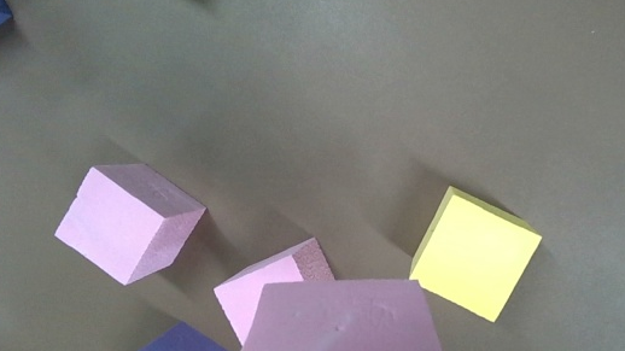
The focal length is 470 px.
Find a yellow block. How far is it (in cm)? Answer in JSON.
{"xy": [474, 252], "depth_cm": 28.9}
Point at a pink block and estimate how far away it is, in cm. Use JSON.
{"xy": [129, 221], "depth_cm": 31.8}
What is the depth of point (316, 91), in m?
0.348
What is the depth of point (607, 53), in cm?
31.7
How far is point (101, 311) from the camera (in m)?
0.401
